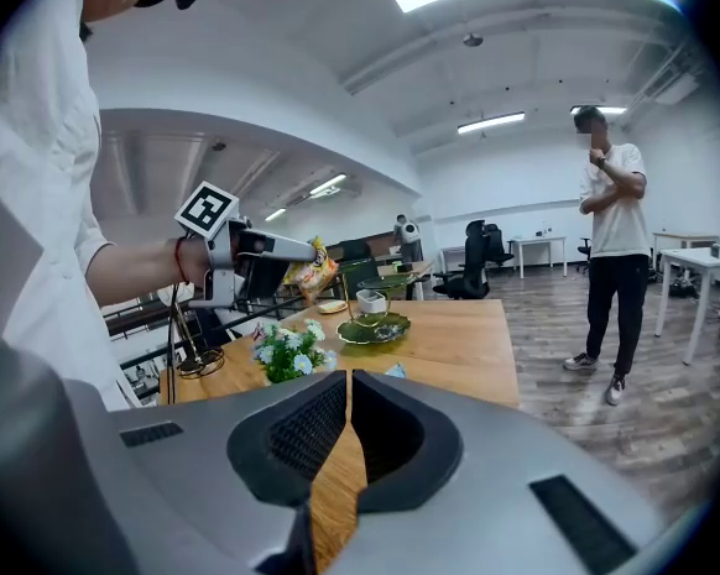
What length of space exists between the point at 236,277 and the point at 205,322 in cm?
99.4

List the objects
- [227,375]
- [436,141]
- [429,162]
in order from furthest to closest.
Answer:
[429,162] > [436,141] > [227,375]

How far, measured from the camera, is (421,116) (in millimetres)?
2797

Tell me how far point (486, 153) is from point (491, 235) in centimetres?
190.4

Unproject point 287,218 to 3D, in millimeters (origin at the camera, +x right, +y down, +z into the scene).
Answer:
(-2894, -2787, 6919)

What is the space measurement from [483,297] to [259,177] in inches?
204.83

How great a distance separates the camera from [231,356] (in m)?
0.597

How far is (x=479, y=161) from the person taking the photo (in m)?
3.412

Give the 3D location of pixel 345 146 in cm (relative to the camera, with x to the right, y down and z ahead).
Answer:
(-15.1, -167.9, 189.9)

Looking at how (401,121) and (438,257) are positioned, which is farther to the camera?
(438,257)

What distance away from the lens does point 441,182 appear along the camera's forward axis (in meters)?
4.049

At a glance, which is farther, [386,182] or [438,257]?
[438,257]

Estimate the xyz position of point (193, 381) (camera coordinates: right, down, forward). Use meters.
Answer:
(-0.519, 0.305, 0.432)

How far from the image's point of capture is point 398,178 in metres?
3.081

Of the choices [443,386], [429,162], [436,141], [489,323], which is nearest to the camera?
[443,386]

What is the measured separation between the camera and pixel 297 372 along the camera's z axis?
291 millimetres

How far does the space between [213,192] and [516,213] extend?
5116 mm

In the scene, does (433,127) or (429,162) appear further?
(429,162)

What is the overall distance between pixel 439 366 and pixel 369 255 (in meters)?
1.335

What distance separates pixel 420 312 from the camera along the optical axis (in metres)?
0.754

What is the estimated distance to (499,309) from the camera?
0.612 metres

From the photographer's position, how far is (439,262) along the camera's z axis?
4.660m

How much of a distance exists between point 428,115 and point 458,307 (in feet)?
13.264
